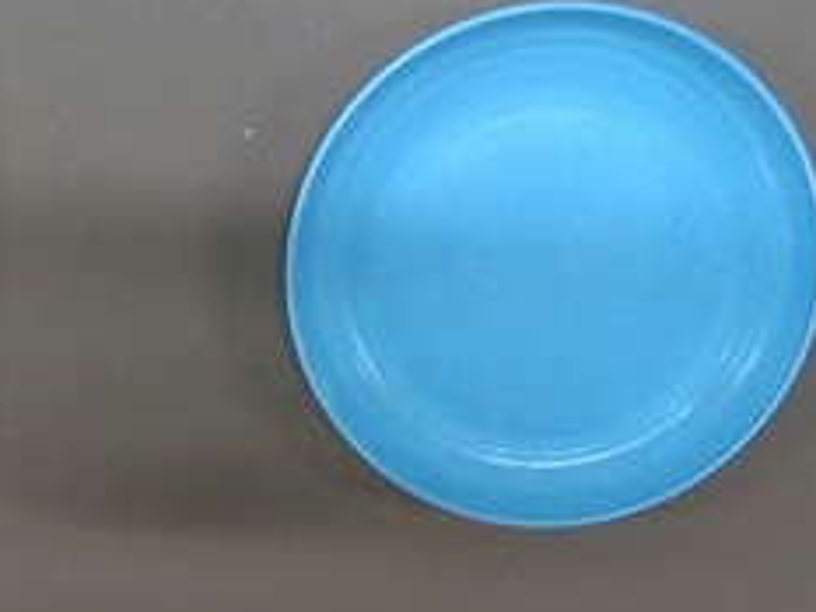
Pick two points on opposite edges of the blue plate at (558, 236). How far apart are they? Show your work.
True size ~ 19.8 cm
Edge pixels: (556, 5), (556, 526)
Size in the image = 526 - 5 = 521 px
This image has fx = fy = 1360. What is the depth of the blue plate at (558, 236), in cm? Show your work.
Depth = focal length * true size / size in the image = 1360 * 19.8 / 521 = 51.7 cm
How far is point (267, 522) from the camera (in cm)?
56.8
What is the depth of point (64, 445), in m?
0.562
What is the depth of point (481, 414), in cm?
53.8
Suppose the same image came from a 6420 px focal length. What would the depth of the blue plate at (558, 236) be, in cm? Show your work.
Depth = focal length * true size / size in the image = 6420 * 19.8 / 521 = 244.0 cm
